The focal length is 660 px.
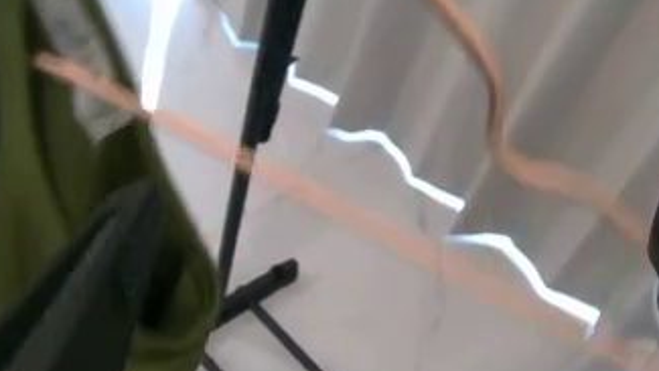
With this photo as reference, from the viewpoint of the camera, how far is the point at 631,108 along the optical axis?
1.16 metres

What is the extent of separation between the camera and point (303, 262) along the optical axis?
1.36 m

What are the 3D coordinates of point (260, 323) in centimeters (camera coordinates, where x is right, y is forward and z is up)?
(-12.7, 123.8, -26.1)

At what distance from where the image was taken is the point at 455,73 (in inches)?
55.31

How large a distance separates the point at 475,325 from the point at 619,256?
32.6 cm

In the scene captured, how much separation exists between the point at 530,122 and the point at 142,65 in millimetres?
946

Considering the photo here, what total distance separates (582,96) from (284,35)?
2.239 ft

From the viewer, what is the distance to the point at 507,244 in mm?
1498

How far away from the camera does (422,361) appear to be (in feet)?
4.15

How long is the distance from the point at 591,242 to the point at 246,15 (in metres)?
1.04

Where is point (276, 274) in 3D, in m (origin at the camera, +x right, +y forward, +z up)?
(-0.100, 1.289, -0.175)

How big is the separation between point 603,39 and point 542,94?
0.15m

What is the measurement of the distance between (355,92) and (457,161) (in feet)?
0.97

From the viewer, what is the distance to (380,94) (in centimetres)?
158.8

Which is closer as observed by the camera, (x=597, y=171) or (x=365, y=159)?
(x=597, y=171)

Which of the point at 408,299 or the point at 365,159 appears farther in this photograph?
the point at 365,159

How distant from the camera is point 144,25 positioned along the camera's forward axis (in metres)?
1.76

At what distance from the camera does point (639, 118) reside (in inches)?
45.49

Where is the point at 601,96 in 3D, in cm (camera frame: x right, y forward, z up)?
(50.7, 119.7, 16.6)

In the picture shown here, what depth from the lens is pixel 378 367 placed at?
4.050 ft
